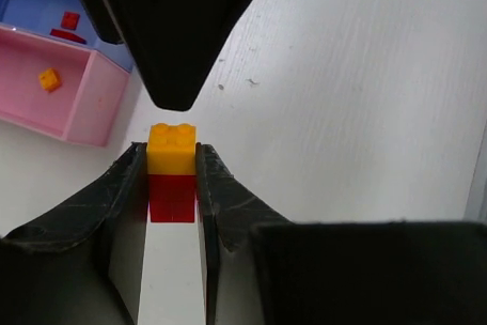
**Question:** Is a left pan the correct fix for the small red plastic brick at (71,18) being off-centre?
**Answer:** yes

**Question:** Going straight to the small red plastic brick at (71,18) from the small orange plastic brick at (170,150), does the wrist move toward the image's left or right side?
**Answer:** left

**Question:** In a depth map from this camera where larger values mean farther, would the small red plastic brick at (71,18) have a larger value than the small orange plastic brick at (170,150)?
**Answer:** yes

